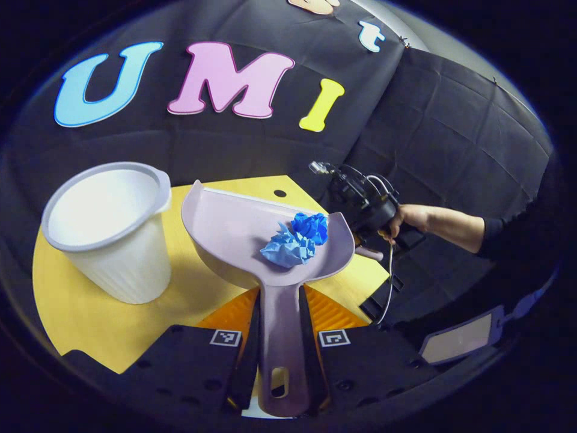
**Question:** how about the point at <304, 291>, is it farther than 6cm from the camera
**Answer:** yes

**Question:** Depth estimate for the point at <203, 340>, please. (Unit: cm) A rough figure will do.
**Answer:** 6

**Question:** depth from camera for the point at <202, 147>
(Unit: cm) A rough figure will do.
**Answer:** 58

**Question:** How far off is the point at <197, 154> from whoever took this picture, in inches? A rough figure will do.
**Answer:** 23

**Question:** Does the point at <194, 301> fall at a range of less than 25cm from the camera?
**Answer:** no

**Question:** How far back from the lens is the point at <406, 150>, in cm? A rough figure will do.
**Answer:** 81

